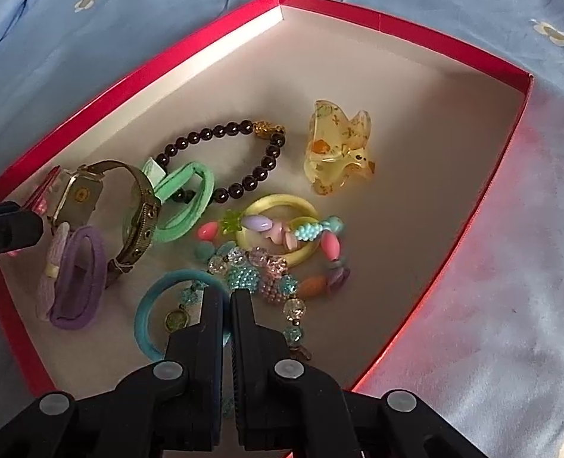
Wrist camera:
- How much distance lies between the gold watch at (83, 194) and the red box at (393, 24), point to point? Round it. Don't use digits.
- twenty-two centimetres
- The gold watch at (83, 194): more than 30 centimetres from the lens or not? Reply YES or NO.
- NO
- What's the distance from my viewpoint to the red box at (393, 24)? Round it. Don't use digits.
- twenty-one centimetres
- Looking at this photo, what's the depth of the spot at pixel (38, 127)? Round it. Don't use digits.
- twenty-five centimetres
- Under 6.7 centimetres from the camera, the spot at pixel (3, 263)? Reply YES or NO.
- NO
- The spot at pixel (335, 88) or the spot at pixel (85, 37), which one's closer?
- the spot at pixel (335, 88)
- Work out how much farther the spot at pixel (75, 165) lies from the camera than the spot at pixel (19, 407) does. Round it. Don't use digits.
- eight centimetres
